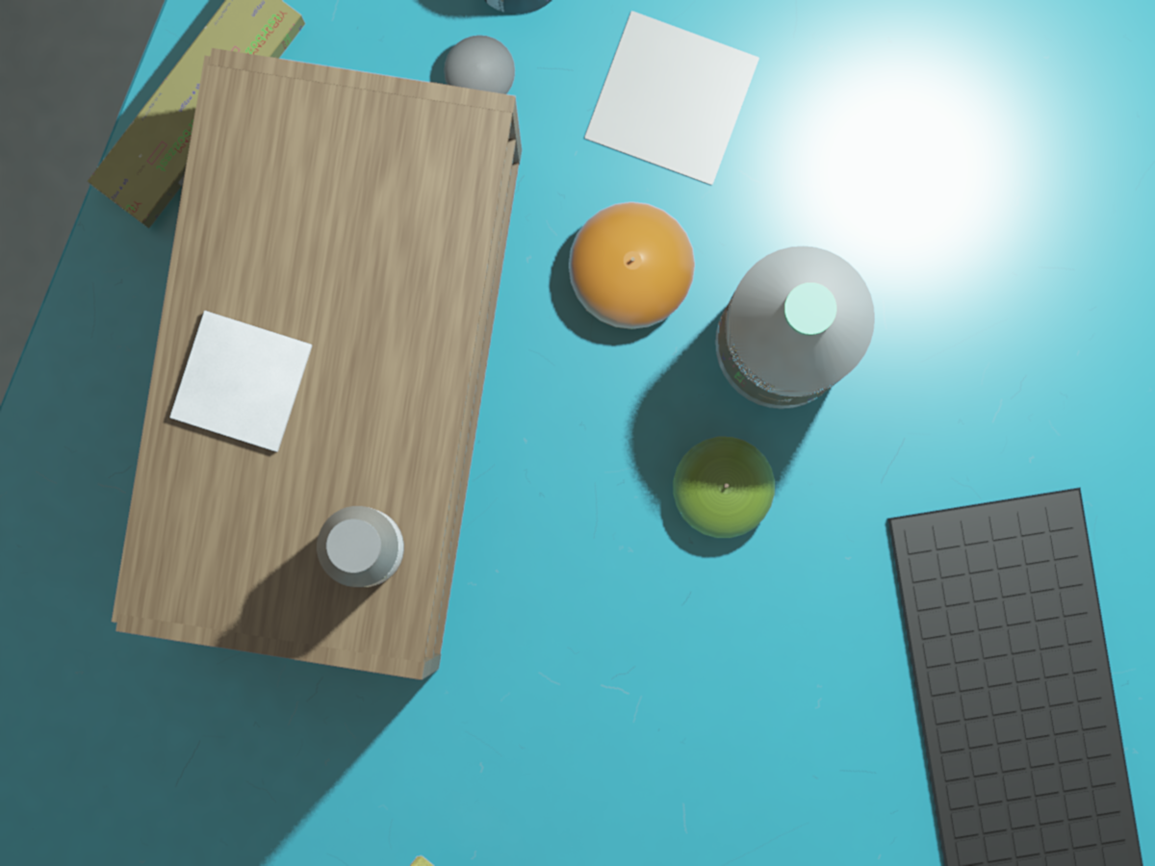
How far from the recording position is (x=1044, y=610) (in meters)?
2.45

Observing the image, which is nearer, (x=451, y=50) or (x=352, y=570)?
(x=352, y=570)

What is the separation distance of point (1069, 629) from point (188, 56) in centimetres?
69.6

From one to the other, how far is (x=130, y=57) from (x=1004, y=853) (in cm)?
124.2

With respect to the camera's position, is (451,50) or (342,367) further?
(451,50)

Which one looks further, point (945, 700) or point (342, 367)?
point (945, 700)

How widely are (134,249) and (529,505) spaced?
316mm

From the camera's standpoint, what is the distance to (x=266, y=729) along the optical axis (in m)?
2.46

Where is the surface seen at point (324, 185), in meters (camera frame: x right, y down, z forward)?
(-0.151, -0.148, 2.200)

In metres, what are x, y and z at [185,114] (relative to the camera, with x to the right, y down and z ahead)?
(-0.259, -0.211, 2.438)

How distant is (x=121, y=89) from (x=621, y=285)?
39.55 inches

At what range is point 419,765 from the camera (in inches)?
96.86

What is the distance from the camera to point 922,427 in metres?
2.47

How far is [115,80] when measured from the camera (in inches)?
129.17

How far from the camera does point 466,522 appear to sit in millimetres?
2467

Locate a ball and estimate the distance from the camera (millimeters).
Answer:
[480, 64], 2432 millimeters

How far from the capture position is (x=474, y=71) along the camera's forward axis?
2432mm

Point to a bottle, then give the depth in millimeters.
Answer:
(794, 326), 2161 millimeters

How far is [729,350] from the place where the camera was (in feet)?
7.60
